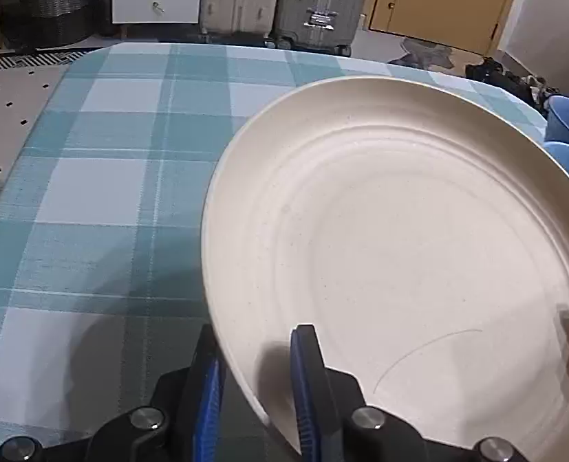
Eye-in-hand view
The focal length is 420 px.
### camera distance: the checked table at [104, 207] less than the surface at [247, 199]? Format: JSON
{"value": false}

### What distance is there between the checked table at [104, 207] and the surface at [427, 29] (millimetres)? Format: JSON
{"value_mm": 2832}

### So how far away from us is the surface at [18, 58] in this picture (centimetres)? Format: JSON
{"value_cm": 161.7}

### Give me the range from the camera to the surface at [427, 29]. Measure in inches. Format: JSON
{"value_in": 99.7}

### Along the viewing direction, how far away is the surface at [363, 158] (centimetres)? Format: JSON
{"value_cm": 19.4}

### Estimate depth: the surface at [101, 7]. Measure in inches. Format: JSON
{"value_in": 65.9}

